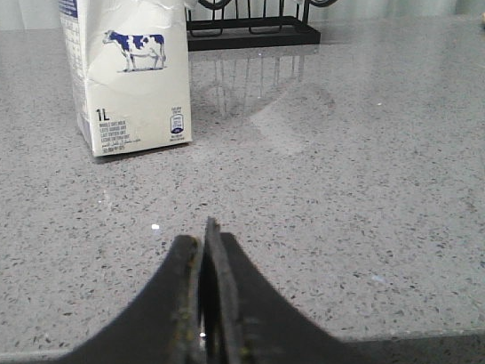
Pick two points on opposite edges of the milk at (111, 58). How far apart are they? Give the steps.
Real size ≈ 8.0 cm
Opposite edges: (70, 63), (186, 49)
Apparent size = √((186 - 70)² + (63 - 49)²) = 117 px
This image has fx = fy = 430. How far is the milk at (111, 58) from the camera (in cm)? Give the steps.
Distance = focal length × real size / apparent size = 430 × 8.0 / 117 = 29.4 cm
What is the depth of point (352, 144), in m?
0.324
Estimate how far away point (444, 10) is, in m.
0.766
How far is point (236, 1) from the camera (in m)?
0.691
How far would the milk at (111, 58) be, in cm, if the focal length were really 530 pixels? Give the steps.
Distance = focal length × real size / apparent size = 530 × 8.0 / 117 = 36.2 cm
